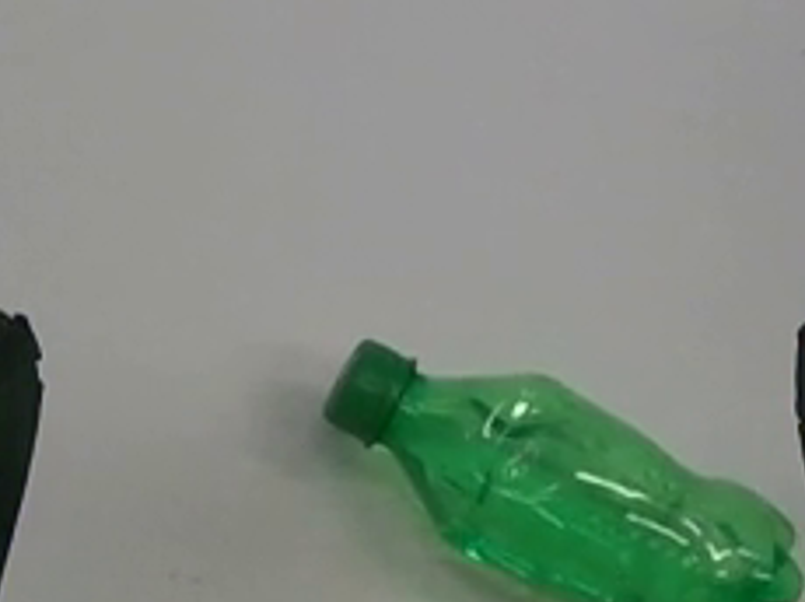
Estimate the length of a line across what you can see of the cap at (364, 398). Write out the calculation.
Physical size ≈ 2.9 cm
Edge pixels: (344, 432), (392, 351)
Apparent size = √((392 - 344)² + (432 - 351)²) = 94 px
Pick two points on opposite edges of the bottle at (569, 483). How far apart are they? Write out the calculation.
Physical size ≈ 5.8 cm
Edge pixels: (517, 577), (608, 415)
Apparent size = √((608 - 517)² + (577 - 415)²) = 186 px
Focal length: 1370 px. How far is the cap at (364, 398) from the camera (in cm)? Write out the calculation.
Depth = focal length · physical size / apparent size = 1370 · 2.9 / 94 = 42.3 cm
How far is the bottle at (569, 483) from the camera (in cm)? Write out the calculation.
Depth = focal length · physical size / apparent size = 1370 · 5.8 / 186 = 42.7 cm
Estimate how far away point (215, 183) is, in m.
0.486
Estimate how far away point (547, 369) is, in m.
0.501
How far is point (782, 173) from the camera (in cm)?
60.2
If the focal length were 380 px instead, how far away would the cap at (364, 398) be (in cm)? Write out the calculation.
Depth = focal length · physical size / apparent size = 380 · 2.9 / 94 = 11.7 cm
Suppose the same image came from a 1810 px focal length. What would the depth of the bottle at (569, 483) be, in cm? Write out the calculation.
Depth = focal length · physical size / apparent size = 1810 · 5.8 / 186 = 56.4 cm
